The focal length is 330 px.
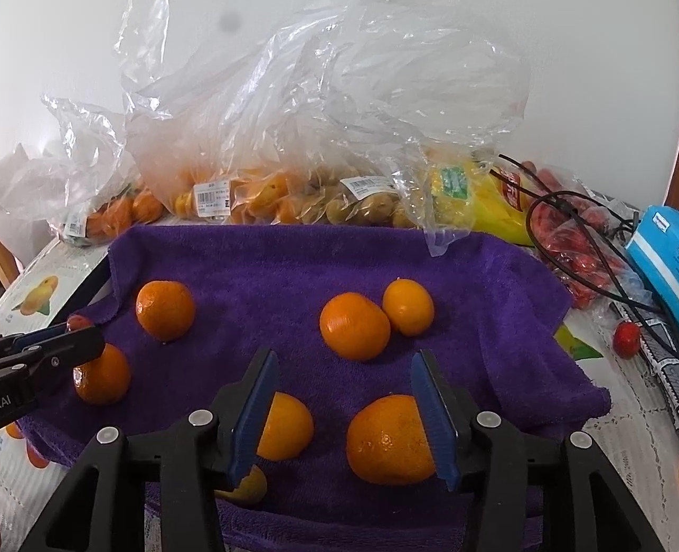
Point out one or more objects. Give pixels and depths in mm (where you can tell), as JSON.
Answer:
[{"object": "loose red fruit", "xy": [625, 338]}, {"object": "large orange", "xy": [388, 442], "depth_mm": 117}]

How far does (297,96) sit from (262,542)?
27.0 cm

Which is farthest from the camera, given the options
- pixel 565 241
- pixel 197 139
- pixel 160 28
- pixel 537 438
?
pixel 197 139

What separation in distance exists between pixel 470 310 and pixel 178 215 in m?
0.328

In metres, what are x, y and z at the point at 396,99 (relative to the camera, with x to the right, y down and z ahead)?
(0.042, -0.131, 0.213)

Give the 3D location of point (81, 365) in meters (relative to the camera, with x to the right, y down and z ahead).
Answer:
(-0.159, 0.055, 0.147)

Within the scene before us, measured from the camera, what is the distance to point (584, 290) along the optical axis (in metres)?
0.203

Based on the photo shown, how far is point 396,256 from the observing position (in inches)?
9.63

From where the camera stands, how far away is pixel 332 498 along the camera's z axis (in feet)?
0.417

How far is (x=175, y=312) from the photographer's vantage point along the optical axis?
7.60 inches

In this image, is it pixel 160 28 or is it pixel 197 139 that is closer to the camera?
pixel 160 28

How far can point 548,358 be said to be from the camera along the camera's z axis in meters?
0.142

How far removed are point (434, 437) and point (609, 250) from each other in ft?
0.848

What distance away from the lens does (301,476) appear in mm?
137

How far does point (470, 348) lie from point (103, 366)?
228 millimetres

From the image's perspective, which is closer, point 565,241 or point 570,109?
point 565,241

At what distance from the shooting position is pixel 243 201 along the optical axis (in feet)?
1.000

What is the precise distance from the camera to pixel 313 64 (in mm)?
190
